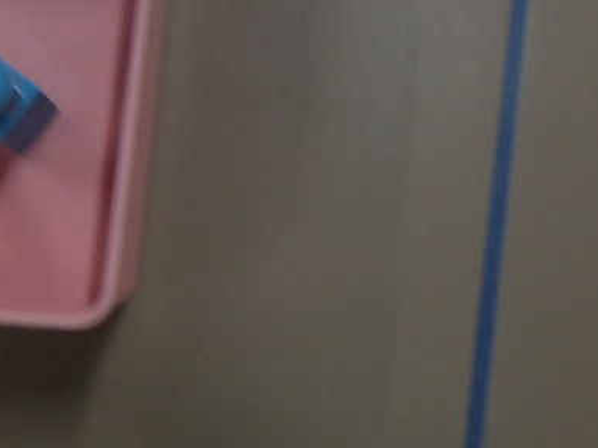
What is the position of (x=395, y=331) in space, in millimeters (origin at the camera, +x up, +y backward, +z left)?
(-58, -383, -52)

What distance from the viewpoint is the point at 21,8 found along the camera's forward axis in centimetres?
38.4

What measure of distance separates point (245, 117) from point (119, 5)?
8.8 centimetres

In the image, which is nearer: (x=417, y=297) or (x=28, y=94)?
(x=28, y=94)

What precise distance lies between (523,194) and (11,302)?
0.276 metres

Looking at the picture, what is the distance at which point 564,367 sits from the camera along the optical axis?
387 mm

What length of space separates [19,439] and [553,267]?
0.966 feet

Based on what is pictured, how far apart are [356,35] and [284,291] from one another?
0.477 ft

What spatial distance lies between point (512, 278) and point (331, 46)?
6.33 inches

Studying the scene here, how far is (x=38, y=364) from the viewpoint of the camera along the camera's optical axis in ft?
1.204

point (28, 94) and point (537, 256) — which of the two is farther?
point (537, 256)

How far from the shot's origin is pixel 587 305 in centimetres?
39.2

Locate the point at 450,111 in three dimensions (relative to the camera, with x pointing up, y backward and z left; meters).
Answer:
(0.062, -0.398, -0.083)

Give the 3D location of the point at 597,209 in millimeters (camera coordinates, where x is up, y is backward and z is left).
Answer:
(8, -399, -166)

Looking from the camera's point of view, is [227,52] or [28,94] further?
[227,52]

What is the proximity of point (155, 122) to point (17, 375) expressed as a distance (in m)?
0.147

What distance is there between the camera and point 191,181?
1.257ft

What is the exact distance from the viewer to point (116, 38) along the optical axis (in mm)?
386

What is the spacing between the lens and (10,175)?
1.230 feet

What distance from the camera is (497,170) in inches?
15.61

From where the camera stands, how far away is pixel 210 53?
1.284 feet
